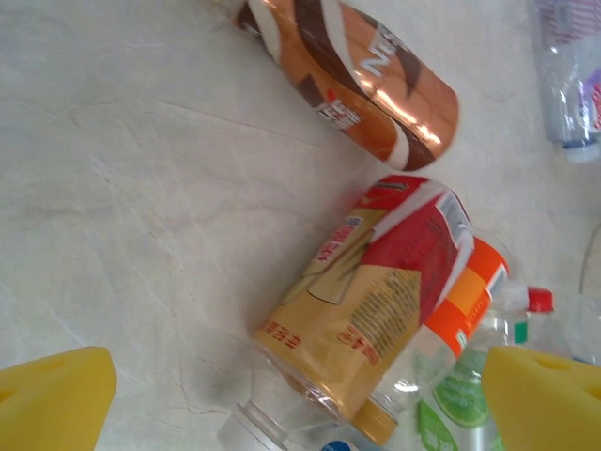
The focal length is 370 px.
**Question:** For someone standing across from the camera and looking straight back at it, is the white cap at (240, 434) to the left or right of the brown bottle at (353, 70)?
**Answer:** right

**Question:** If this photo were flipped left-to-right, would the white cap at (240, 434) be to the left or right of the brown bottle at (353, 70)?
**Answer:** right

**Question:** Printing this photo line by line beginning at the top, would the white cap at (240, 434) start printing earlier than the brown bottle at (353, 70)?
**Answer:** no

